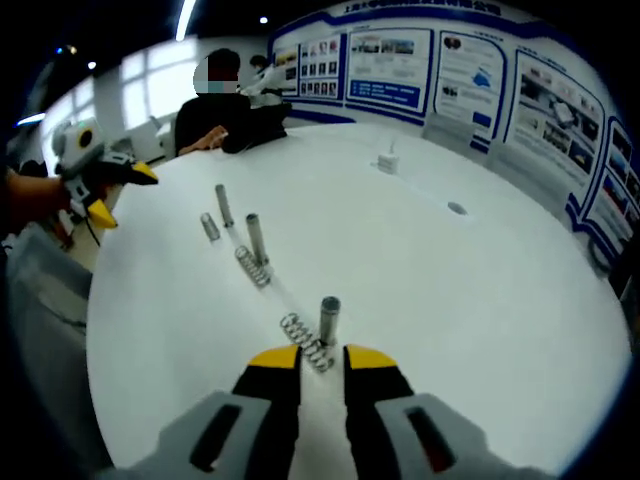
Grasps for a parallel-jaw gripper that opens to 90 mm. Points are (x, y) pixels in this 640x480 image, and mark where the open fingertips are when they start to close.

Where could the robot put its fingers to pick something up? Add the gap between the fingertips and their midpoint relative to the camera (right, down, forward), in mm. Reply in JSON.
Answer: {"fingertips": [[236, 233], [275, 258]], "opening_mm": 59, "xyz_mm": [-66, -3, 193]}

